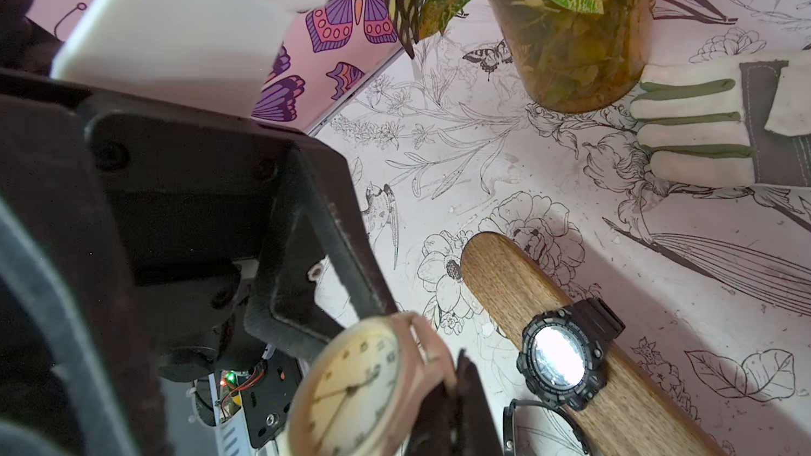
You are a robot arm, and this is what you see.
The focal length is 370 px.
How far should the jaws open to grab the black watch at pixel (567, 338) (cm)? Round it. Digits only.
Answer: 5
